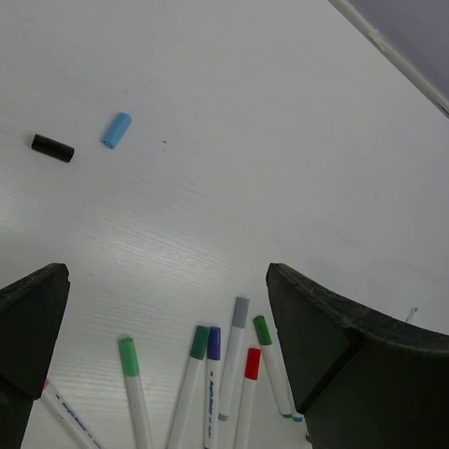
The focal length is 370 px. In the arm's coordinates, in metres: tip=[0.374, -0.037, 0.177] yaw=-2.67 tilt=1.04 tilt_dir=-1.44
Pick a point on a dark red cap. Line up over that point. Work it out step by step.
Dark red cap: at (252, 369)
Where the gripper would land: (72, 261)
Gap right in the picture ≈ 0.184 m
Gap up in the picture ≈ -0.115 m
Picture right, in the arm's axes = (cos(yaw), sin(yaw)) = (cos(-2.67), sin(-2.67)) = (-0.891, -0.454)
Picture up, in the arm's axes = (-sin(yaw), cos(yaw)) = (0.454, -0.891)
Move = gap right * picture right + gap up * picture up = 0.184 * (-0.891, -0.454) + (-0.115) * (0.454, -0.891) = (-0.216, 0.019) m
New position = tip + move = (0.374, -0.037) + (-0.216, 0.019) = (0.158, -0.018) m
Length of the move = sqrt((-0.216)^2 + 0.019^2) = 0.217 m
Lined up to begin with (within 0.02 m)? 0.217 >= 0.02, so no
